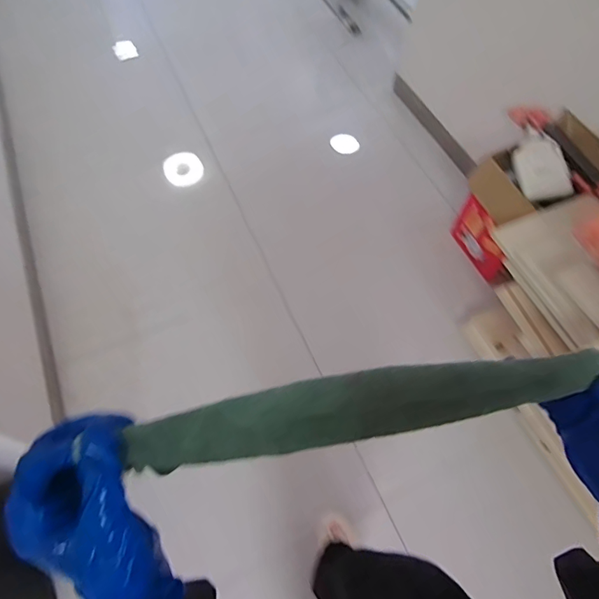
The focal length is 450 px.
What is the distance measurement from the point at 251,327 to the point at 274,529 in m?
0.66

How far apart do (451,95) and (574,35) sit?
62.2 centimetres

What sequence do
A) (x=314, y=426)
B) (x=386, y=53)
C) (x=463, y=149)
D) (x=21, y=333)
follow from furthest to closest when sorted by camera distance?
(x=386, y=53) → (x=463, y=149) → (x=21, y=333) → (x=314, y=426)

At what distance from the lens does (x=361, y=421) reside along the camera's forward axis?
13.37 inches

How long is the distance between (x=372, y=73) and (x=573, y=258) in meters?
1.70

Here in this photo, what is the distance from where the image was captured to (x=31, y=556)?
24.6cm

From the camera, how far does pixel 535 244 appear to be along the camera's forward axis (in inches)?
46.94

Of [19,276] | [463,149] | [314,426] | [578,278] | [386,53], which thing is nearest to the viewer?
[314,426]

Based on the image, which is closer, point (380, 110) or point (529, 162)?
point (529, 162)

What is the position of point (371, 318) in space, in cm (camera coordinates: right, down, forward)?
(22.6, 5.8, 139.5)

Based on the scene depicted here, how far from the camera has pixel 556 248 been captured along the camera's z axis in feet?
3.77

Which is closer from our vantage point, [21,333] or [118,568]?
[118,568]

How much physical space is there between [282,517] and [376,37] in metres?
2.44

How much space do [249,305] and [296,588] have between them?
0.91m

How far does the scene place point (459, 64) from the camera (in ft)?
5.63

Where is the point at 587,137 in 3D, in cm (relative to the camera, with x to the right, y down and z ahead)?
(94.3, -53.2, 145.6)

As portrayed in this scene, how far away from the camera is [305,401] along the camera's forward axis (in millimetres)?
324

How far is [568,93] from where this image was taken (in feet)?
4.69

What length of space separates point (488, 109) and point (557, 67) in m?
0.30

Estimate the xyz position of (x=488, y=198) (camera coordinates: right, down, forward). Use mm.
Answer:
(637, -341, 1500)

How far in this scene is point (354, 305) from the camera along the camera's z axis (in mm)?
1426

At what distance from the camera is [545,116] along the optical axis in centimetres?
152.6
